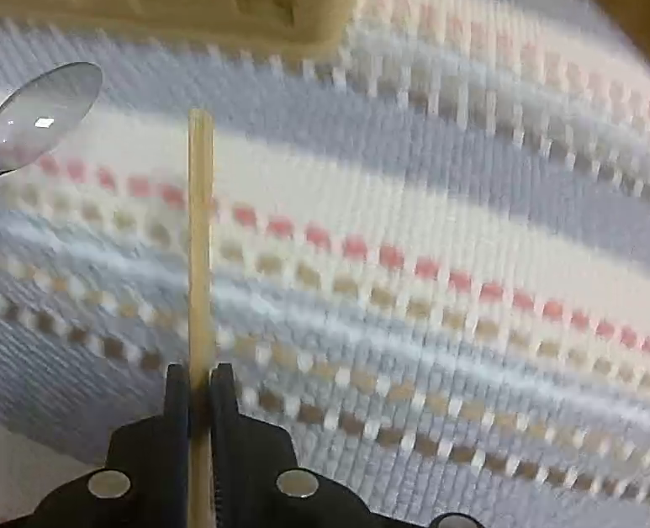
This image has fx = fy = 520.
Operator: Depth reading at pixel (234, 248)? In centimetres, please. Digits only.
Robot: 16.8
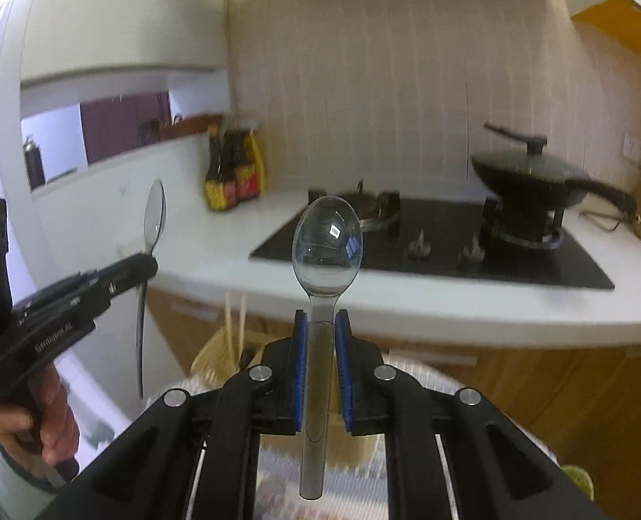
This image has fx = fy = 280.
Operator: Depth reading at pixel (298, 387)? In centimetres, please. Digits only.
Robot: 7.6
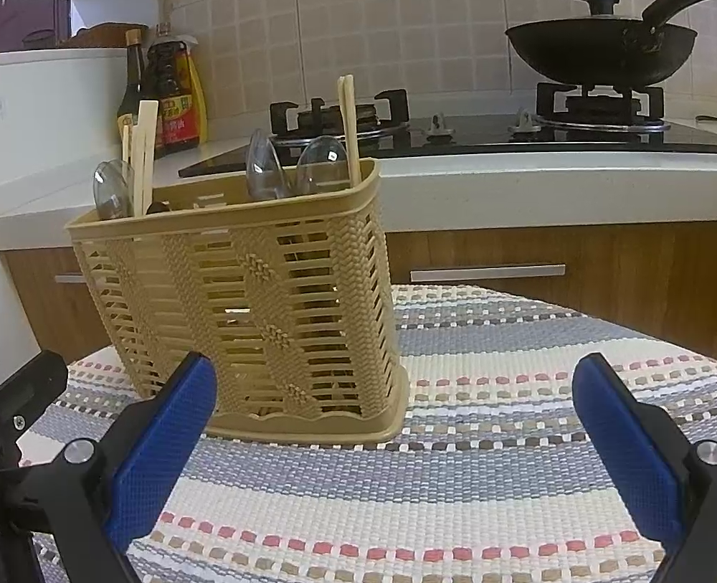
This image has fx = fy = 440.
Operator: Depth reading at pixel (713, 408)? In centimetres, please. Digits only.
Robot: 19.6
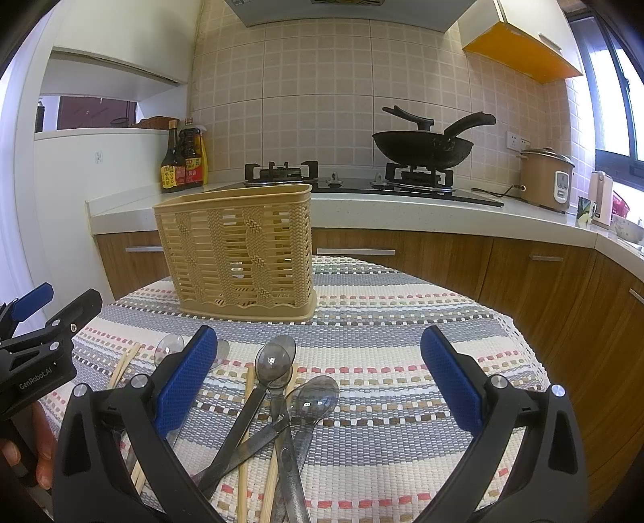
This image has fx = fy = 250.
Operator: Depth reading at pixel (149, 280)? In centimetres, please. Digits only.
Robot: 51.3
